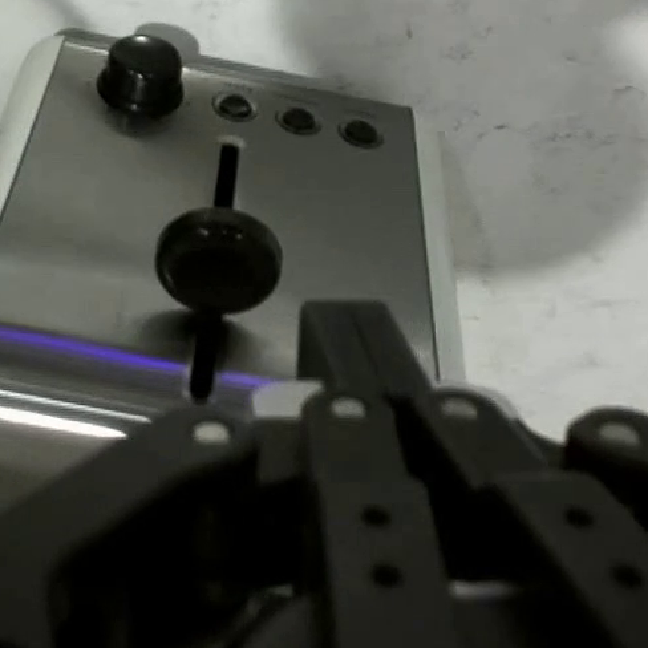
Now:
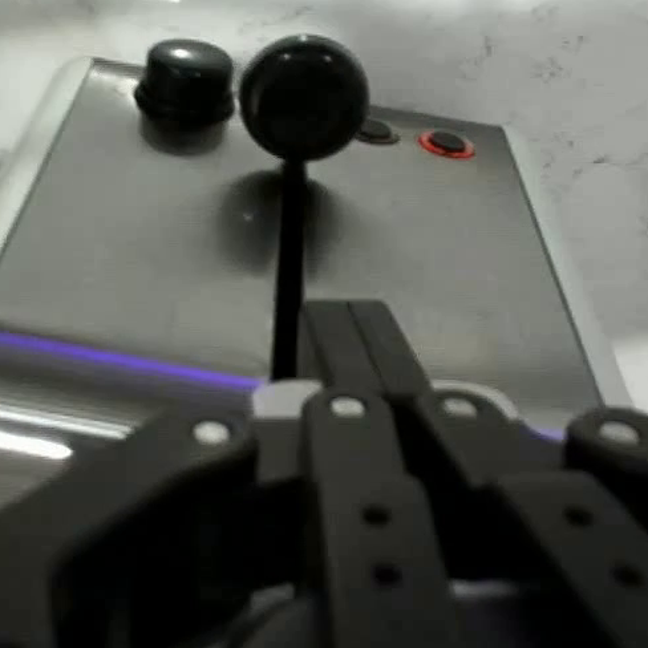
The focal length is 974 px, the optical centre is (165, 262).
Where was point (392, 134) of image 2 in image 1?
[315, 124]
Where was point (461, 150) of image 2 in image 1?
[372, 140]
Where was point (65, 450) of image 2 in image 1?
[37, 418]
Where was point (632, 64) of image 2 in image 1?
[532, 51]
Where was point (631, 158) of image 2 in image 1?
[527, 126]
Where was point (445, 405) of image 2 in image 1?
on the gripper
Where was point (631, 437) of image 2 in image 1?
on the gripper
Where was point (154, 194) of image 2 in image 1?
[111, 189]
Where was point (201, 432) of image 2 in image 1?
on the gripper
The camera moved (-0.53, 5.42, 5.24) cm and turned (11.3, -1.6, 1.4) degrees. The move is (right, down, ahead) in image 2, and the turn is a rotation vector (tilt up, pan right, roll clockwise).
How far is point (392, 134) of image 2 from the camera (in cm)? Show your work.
In image 1: (315, 124)
Lens distortion: small
Corrected for the turn = (315, 124) rotated by (-11.3, 1.6, -1.4) degrees = (341, 313)
Shift in y = 313 − 134 = 179 px
Pixels from centre = 313 − 262 = 51 px
Depth = (focal length × move down − pixels from centre × move ahead) / shift = (974 × 5.42 − 51 × 5.24) / 179 = (5279.08 − 267.24) / 179 = 5011.84 / 179 = 28.0 cm
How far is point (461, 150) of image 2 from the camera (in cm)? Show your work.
In image 1: (372, 140)
Lens distortion: small
Corrected for the turn = (372, 140) rotated by (-11.3, 1.6, -1.4) degrees = (399, 327)
Shift in y = 327 − 150 = 177 px
Pixels from centre = 327 − 262 = 65 px
Depth = (focal length × move down − pixels from centre × move ahead) / shift = (974 × 5.42 − 65 × 5.24) / 177 = (5279.08 − 340.6) / 177 = 4938.48 / 177 = 27.9 cm
